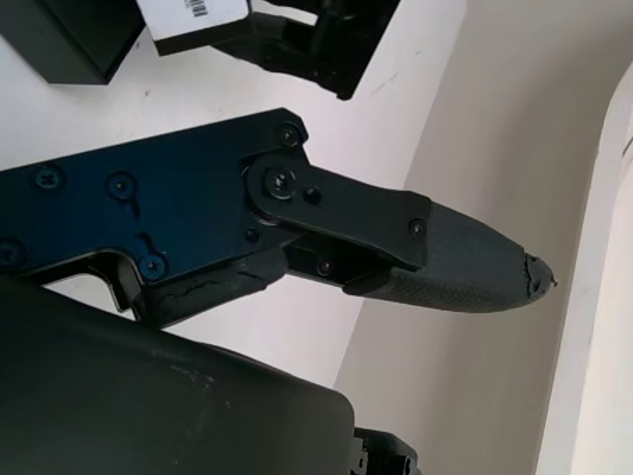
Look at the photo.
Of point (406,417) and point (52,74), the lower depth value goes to point (52,74).
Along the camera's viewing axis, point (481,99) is 96.8 centimeters out.
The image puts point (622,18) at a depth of 97.6 centimeters.
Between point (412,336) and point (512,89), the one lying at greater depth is point (512,89).
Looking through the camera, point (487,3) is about 102.0 centimeters away.
